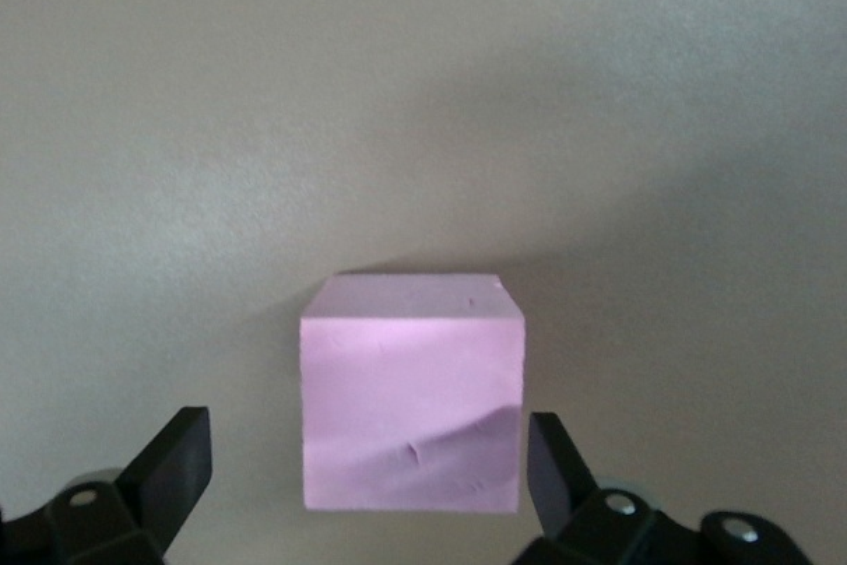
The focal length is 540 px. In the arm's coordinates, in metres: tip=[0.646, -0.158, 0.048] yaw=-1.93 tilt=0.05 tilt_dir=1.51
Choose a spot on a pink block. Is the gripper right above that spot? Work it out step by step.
Pink block: at (414, 393)
Where the gripper would land: (370, 440)
Gap right in the picture ≈ 0.014 m
Gap up in the picture ≈ 0.018 m
Picture right, in the arm's axes = (cos(yaw), sin(yaw)) = (cos(-1.93), sin(-1.93)) = (-0.352, -0.936)
Picture up, in the arm's axes = (-sin(yaw), cos(yaw)) = (0.936, -0.352)
Move = gap right × picture right + gap up × picture up = 0.014 × (-0.352, -0.936) + 0.018 × (0.936, -0.352) = (0.012, -0.019) m
New position = tip + move = (0.646, -0.158) + (0.012, -0.019) = (0.658, -0.177) m
Length of the move = √(0.012² + (-0.019)²) = 0.022 m
Lined up (within 0.02 m)? 0.022 ≥ 0.02, so no
